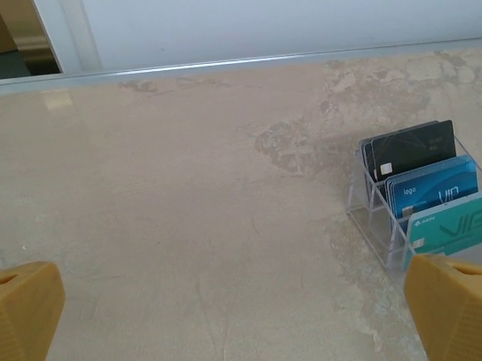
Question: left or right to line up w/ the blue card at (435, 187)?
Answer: Right

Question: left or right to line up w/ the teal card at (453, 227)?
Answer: Right

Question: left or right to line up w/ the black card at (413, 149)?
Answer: Right

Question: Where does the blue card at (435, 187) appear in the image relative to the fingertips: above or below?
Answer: Above

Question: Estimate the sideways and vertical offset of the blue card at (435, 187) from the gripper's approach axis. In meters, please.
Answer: Right 0.173 meters, down 0.086 meters

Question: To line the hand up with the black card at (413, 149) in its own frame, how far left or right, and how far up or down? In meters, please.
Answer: Right 0.161 meters, down 0.062 meters

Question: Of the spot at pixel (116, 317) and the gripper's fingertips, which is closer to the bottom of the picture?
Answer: The spot at pixel (116, 317)

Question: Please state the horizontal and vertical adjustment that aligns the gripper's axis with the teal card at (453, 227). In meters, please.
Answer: Right 0.182 meters, down 0.109 meters

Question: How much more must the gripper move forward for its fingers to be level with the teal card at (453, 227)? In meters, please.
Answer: Around 0.154 meters

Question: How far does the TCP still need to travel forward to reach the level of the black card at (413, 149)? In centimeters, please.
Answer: Around 20.2 centimeters

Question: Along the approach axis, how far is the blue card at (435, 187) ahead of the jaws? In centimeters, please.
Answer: Around 17.7 centimeters

